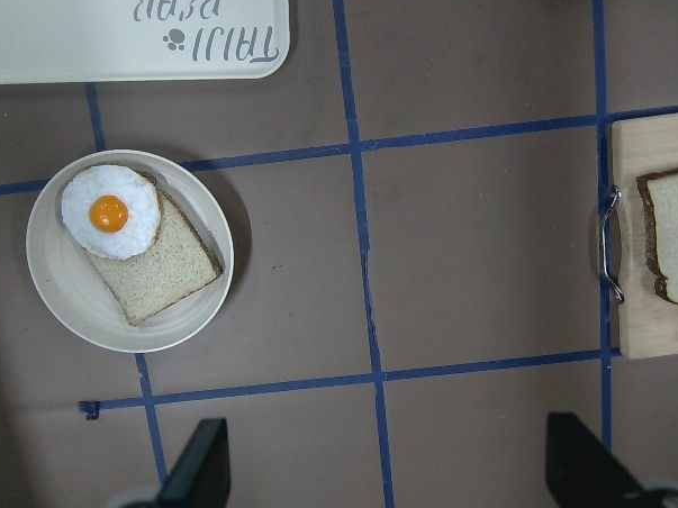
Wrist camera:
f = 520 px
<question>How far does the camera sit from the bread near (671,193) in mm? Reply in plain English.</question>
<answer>Roughly 482 mm from the viewpoint.</answer>
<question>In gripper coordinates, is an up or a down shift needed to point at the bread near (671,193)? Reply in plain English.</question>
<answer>Move the gripper up.</answer>
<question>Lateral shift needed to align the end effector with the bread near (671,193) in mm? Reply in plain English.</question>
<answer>Roughly 289 mm right.</answer>
